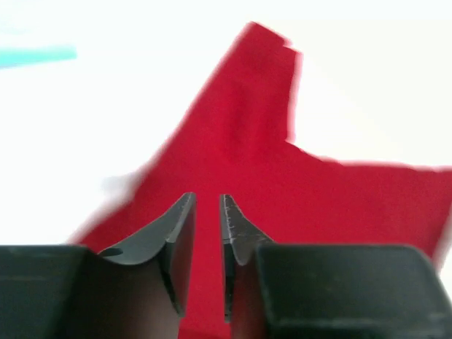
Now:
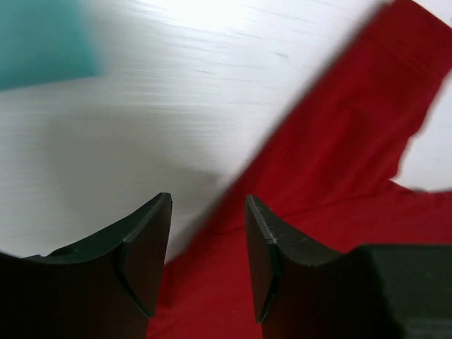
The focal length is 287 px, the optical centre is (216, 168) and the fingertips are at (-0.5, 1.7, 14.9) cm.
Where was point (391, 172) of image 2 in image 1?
[284, 134]
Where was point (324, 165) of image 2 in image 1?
[234, 128]
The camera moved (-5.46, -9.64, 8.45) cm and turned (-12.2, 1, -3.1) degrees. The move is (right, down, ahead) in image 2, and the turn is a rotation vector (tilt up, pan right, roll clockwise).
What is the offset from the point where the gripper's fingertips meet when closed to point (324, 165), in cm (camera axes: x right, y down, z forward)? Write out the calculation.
Match in image 1: (234, 128)
Lens distortion: small
With the camera's turn undone = (234, 128) rotated by (12.2, -1, 3.1) degrees = (234, 64)
Parallax in y = 64 − 165 = -101 px
Pixels from centre = 64 − 168 = -104 px
Depth = (focal length × move down − pixels from centre × move ahead) / parallax = (287 × (-9.64) − (-104) × 8.45) / (-101) = (-2766.68 − (-878.8)) / (-101) = -1887.88 / (-101) = 18.7 cm
Right of the camera = (x − centre x) × depth / focal length = (324 − 216) × 18.7 / 287 = 7.0 cm
Down from the camera = (y − centre y) × depth / focal length = (165 − 168) × 18.7 / 287 = -0.2 cm
Offset = (right, down, depth) − fingertips = (7.0, -0.2, 18.7) − (-0.5, 1.7, 14.9) = (7.5, -1.9, 3.8) cm
If I closed now, would that point be between the fingertips? no
